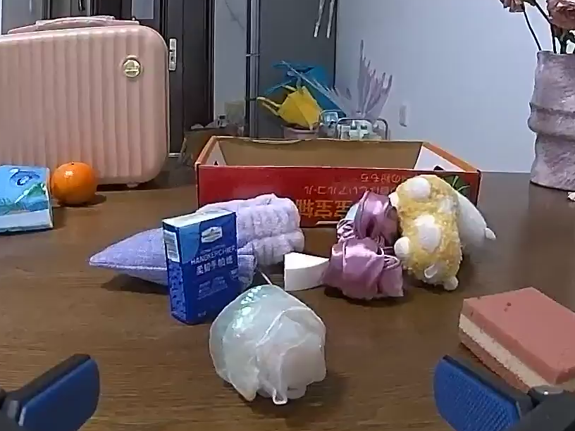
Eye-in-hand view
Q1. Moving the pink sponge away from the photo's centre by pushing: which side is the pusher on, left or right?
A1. left

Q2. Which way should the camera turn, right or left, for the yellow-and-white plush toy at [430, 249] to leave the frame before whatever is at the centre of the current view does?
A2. left

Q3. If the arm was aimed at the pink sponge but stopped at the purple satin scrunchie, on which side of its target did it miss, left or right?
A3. left

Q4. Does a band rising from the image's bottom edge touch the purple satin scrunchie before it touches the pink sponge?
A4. no

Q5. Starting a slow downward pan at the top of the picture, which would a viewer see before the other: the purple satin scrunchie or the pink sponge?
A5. the purple satin scrunchie

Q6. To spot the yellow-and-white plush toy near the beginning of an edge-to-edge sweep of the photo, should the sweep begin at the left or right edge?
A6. right

